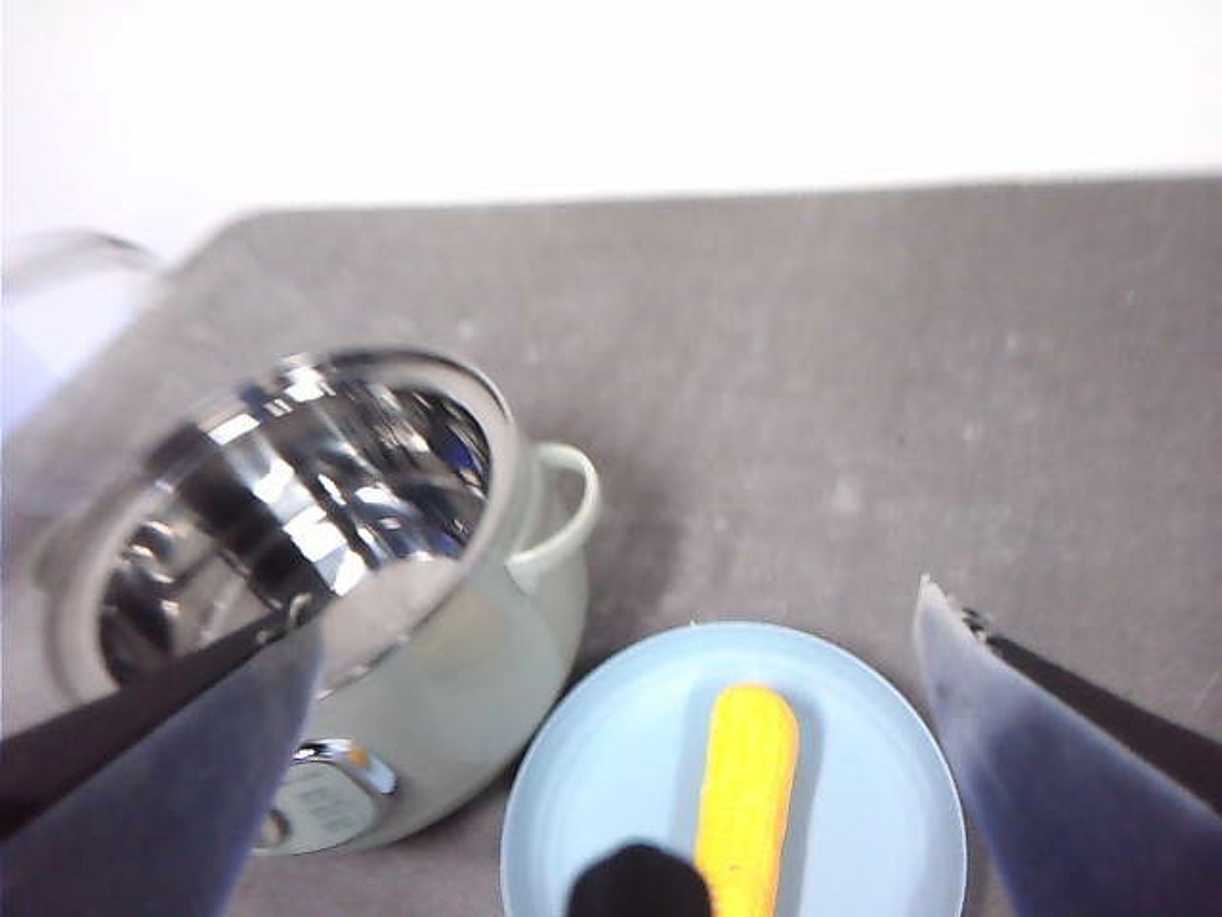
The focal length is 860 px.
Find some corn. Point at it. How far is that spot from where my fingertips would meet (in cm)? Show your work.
Where the fingertips would meet: at (625, 621), depth ~ 13.4 cm
Corn: at (749, 774), depth ~ 36.7 cm
Ahead = object depth - fingertip depth = 36.7 - 13.4 = 23.3 cm
Right of the fingertips ~ 5.2 cm
Down from the fingertips ~ 11.0 cm
Straight-line distance = sqrt(ahead**2 + right**2 + down**2) = sqrt(23.3**2 + 5.2**2 + 11.0**2) = 26.3 cm
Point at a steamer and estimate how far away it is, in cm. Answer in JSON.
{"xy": [344, 574], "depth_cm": 52.3}
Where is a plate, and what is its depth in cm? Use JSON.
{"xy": [860, 765], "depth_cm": 39.3}
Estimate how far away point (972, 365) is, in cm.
56.0
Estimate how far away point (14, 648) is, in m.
0.583
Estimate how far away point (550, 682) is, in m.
0.419
